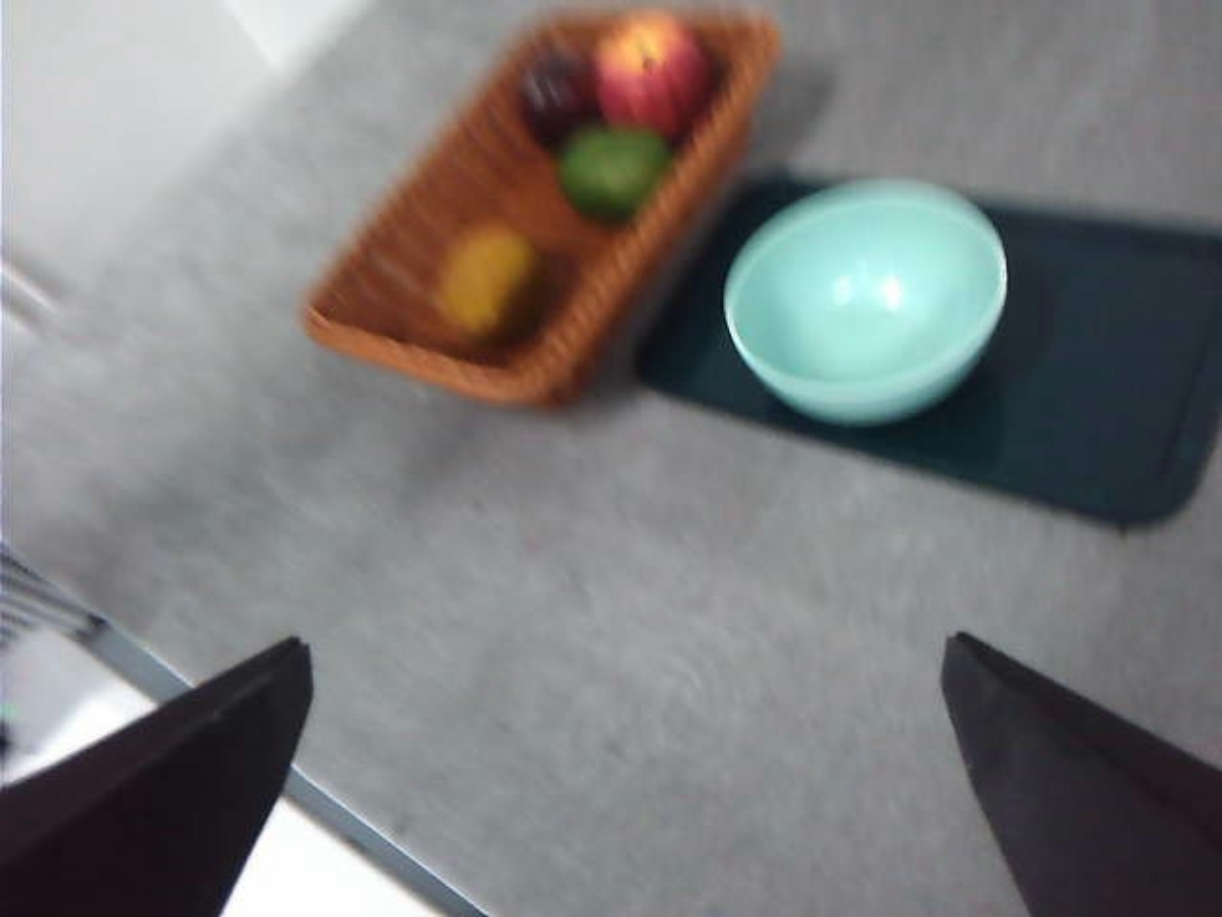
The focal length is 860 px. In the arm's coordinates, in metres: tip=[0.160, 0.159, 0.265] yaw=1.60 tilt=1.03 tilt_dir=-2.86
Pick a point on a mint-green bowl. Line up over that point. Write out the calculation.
Mint-green bowl: pixel (867, 295)
Spot straight below the gripper: (884, 905)
Error right in the image ≈ 0.038 m
Error up in the image ≈ 0.266 m
Image right, in the arm's axes = (cos(yaw), sin(yaw)) = (cos(1.60), sin(1.60)) = (-0.029, 1.000)
Image up, in the arm's axes = (-sin(yaw), cos(yaw)) = (-1.000, -0.029)
Move = error right × image right + error up × image up = 0.038 × (-0.029, 1.000) + 0.266 × (-1.000, -0.029) = (-0.267, 0.030) m
New position = tip + move = (0.160, 0.159) + (-0.267, 0.030) = (-0.107, 0.189) m
Distance to move = √((-0.267)² + 0.030²) = 0.269 m
Already lined up (within 0.02 m)? 0.269 ≥ 0.02, so no
